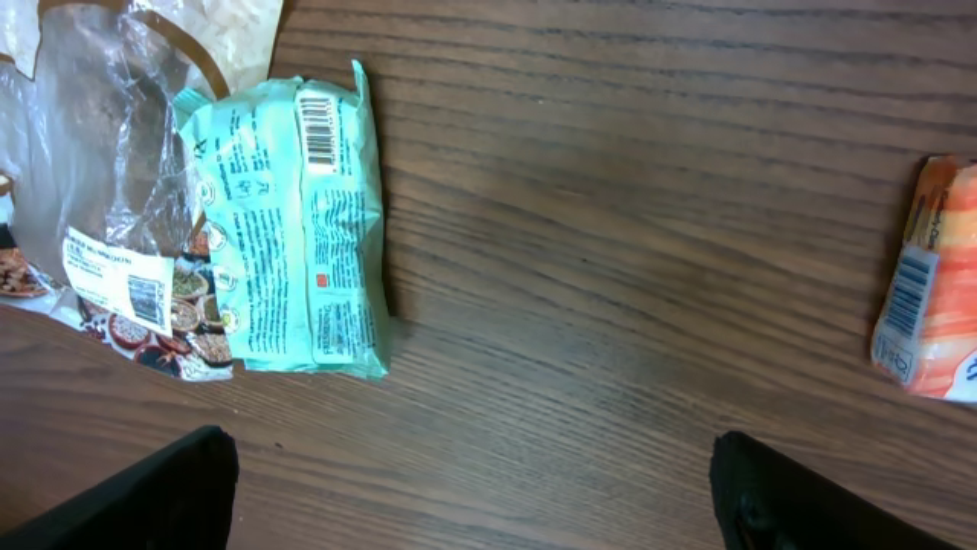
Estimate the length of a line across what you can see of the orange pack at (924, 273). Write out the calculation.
Physical size ≈ 7.2 cm
Edges: (924, 167), (924, 394)
Size in the image = 394 - 167 = 227 px
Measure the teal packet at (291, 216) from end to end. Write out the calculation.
Physical size ≈ 11.6 cm
Edges: (269, 81), (318, 371)
Size in the image = sqrt((318 - 269)^2 + (371 - 81)^2) = 294 px
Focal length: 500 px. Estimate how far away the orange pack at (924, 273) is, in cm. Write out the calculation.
Distance = focal length * physical size / size in the image = 500 * 7.2 / 227 = 15.9 cm
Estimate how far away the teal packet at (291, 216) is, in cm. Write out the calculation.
Distance = focal length * physical size / size in the image = 500 * 11.6 / 294 = 19.7 cm
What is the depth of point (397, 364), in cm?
23.4
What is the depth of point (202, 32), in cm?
17.8
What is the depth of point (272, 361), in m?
0.211
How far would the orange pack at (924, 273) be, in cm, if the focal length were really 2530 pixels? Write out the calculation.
Distance = focal length * physical size / size in the image = 2530 * 7.2 / 227 = 80.2 cm
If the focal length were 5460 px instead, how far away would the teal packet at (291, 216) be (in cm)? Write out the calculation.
Distance = focal length * physical size / size in the image = 5460 * 11.6 / 294 = 215.4 cm
